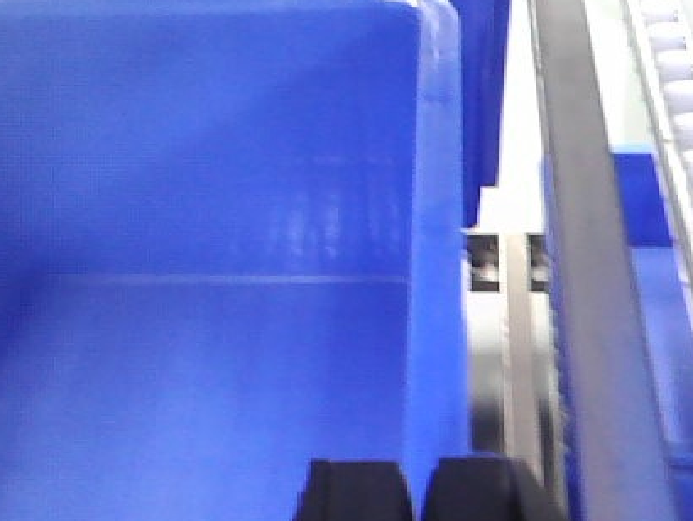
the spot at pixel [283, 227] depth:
42.3 cm.
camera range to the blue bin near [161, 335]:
43.4 cm.
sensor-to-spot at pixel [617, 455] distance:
31.6 cm.
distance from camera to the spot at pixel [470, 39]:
36.5 cm.
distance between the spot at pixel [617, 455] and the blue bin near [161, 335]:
23.4 cm.
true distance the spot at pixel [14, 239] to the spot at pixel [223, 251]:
10.5 cm.
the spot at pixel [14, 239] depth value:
44.4 cm.
